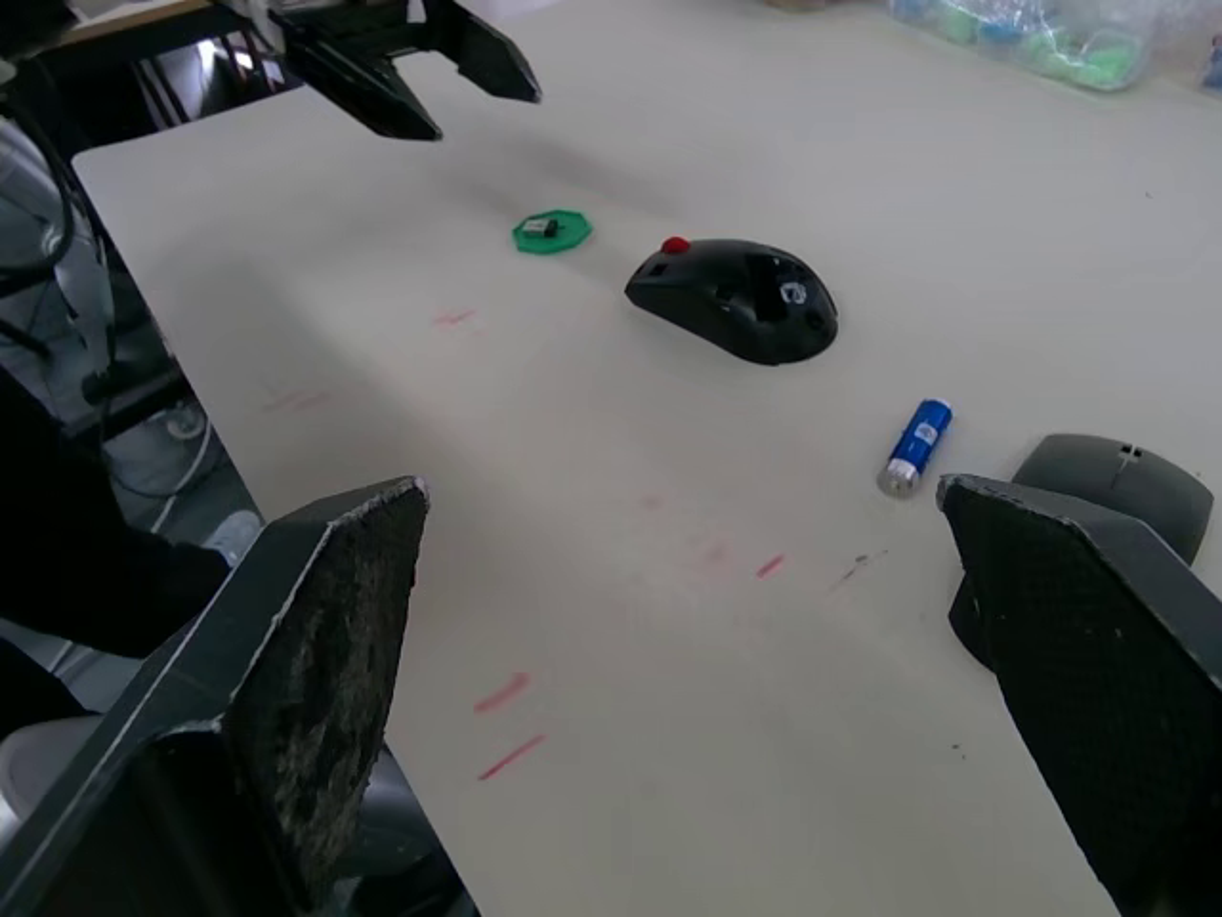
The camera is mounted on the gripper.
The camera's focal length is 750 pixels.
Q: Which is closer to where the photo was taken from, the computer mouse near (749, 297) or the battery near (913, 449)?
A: The battery
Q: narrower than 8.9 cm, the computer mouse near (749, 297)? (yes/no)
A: Yes
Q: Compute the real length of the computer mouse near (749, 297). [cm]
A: 10 cm
